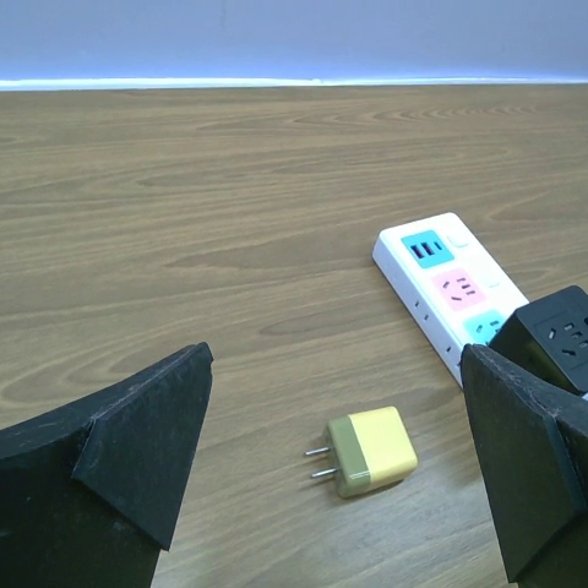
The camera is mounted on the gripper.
> Which gripper side, right or left, should face away from the black square plug adapter at [560, 337] for a sideways push, as the camera sees it?
left
> Were the yellow plug at [369, 450] swapped with the white plastic power strip at [458, 294], would the yellow plug at [369, 450] move toward the right side of the frame?
yes
> If the black square plug adapter at [560, 337] tows the white plastic power strip at [458, 294] behind it, which way is the pair heading in the image, left or right?
right
